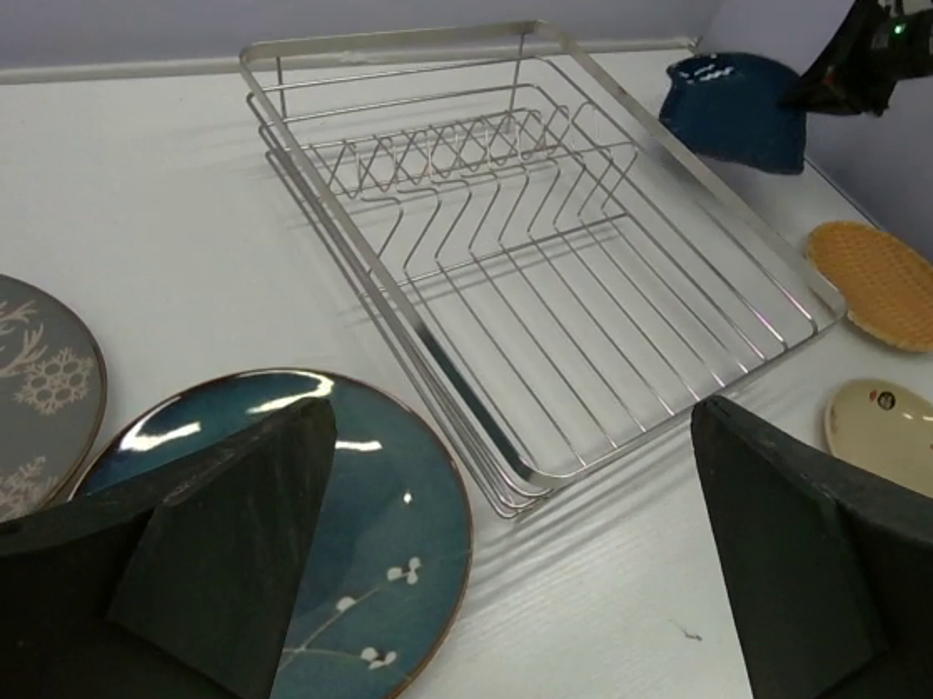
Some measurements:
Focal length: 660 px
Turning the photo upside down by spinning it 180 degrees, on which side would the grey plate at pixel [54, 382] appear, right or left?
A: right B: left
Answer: A
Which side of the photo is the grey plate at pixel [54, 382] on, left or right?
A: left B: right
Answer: A
